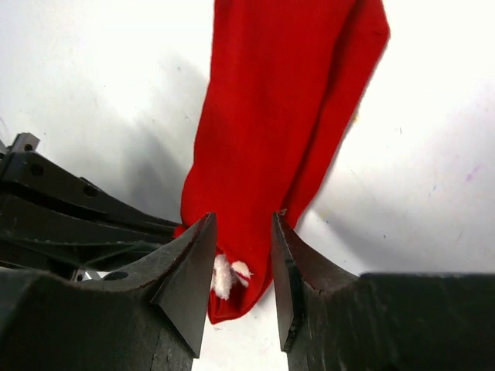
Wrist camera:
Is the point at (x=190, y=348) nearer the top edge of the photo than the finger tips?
No.
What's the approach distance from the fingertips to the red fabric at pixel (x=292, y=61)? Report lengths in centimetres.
Roughly 6.3 centimetres.
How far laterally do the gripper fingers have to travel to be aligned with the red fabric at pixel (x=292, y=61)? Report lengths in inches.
Roughly 1.0 inches right for the red fabric at pixel (x=292, y=61).
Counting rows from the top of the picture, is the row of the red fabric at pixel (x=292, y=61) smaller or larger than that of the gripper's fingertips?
The row number is smaller for the red fabric at pixel (x=292, y=61).
